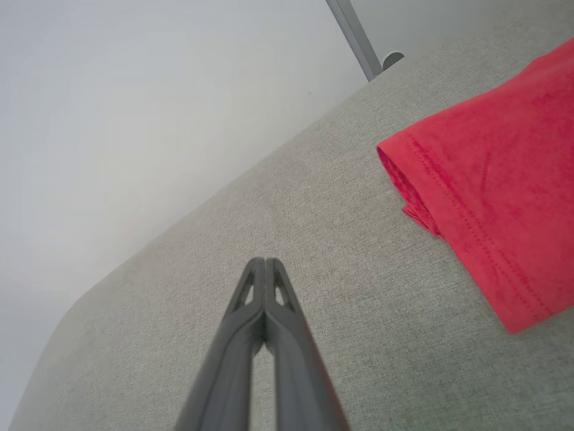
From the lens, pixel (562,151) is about 14.9 cm away.
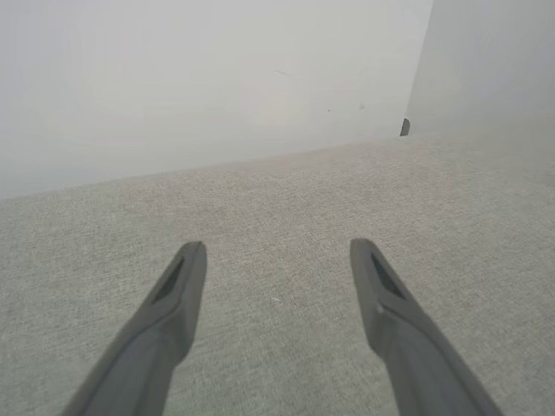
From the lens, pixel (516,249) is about 23.2 cm away.
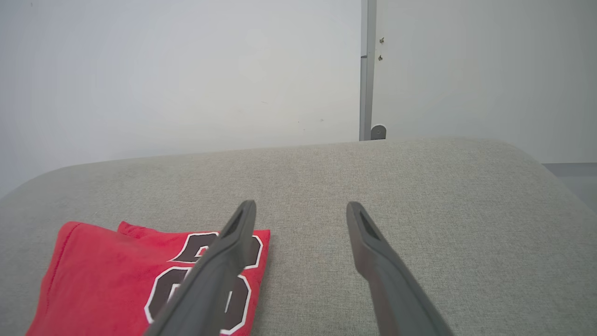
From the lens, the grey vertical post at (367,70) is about 57.4 cm away.
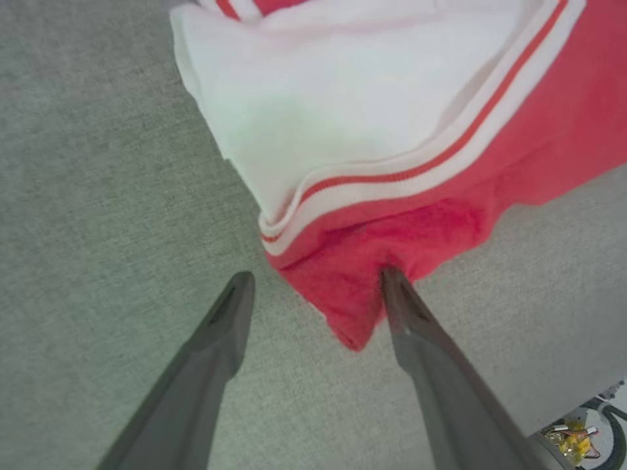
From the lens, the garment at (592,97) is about 13.2 cm away.
